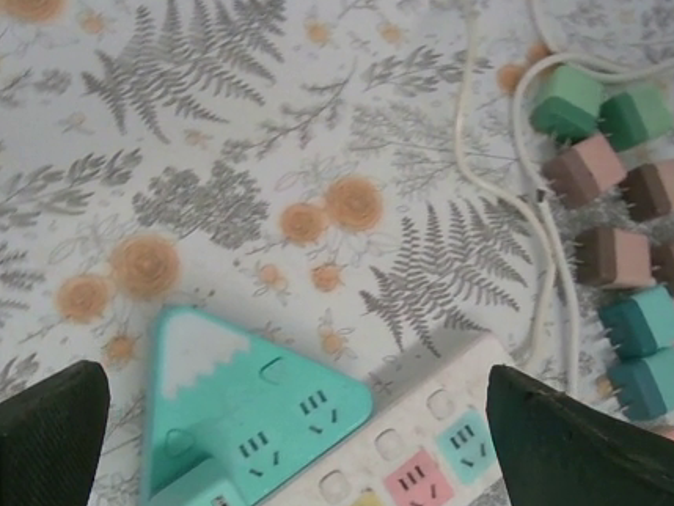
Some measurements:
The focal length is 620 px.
1. Which side edge of the image does the teal socket block located at 643,324 manage to be nearer to than the white power strip located at 343,505, right or left?
[A] right [B] left
A
2. Pick false or true: the teal socket block located at 643,324 is to the left of the teal power strip located at 244,410.
[A] false [B] true
A
3. Cutting away the image from the bottom up, is the white power strip located at 343,505 gone before the teal socket block located at 643,324?
[A] no [B] yes
B
